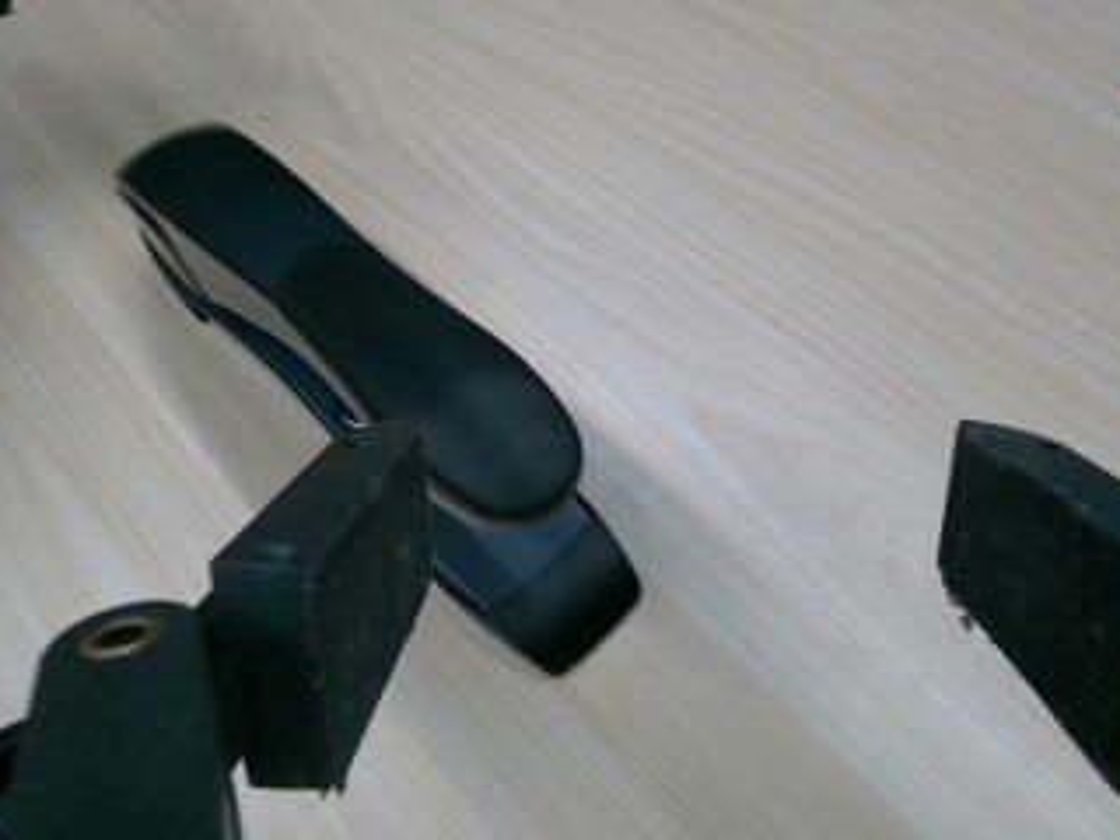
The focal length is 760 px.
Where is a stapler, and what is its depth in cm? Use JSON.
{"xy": [376, 351], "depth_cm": 19.4}
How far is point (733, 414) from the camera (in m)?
0.268
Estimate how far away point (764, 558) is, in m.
0.242
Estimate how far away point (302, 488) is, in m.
0.078
